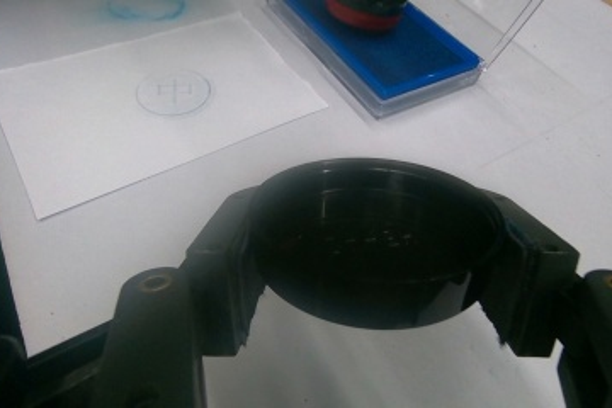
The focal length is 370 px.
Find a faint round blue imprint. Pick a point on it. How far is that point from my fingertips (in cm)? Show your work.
Where the fingertips would meet: at (363, 225), depth ~ 11.2 cm
Faint round blue imprint: at (174, 89), depth ~ 20.5 cm
Forward = object depth - fingertip depth = 20.5 - 11.2 = 9.3 cm
Right of the fingertips ~ -9.8 cm
Down from the fingertips ~ -7.0 cm
Distance = sqrt(forward**2 + right**2 + down**2) = sqrt(9.3**2 + (-9.8)**2 + (-7.0)**2) = 15.2 cm
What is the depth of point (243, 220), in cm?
8.7
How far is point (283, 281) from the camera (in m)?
0.079
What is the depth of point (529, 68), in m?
0.270
